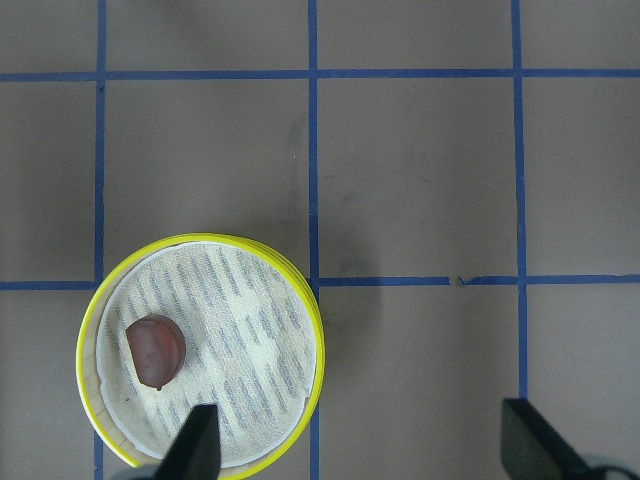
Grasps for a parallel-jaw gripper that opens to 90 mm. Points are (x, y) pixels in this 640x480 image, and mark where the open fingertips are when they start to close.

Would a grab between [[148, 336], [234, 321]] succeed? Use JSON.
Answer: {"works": false, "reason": "finger_hits_object"}

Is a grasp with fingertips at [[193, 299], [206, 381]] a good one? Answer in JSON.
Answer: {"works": false, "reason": "misses"}

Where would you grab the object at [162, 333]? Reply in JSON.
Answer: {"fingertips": [[140, 310], [175, 389]]}

